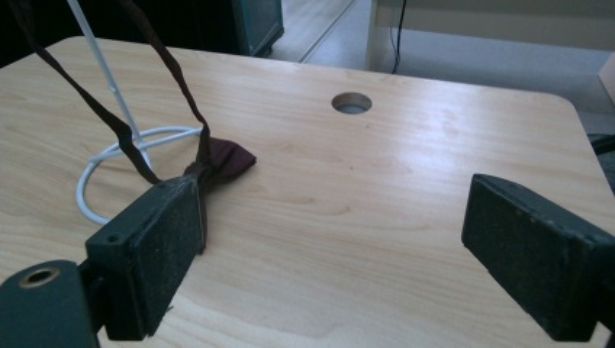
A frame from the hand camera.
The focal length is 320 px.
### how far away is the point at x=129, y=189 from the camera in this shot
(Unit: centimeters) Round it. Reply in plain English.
In camera coordinates, the point at x=129, y=189 has a depth of 30 centimeters.

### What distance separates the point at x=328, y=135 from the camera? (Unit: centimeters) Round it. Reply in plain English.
From the viewpoint of this photo, the point at x=328, y=135 is 34 centimeters away.

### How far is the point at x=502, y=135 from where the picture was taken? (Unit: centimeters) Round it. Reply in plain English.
In camera coordinates, the point at x=502, y=135 has a depth of 33 centimeters.

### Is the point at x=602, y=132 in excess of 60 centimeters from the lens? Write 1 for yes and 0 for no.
1

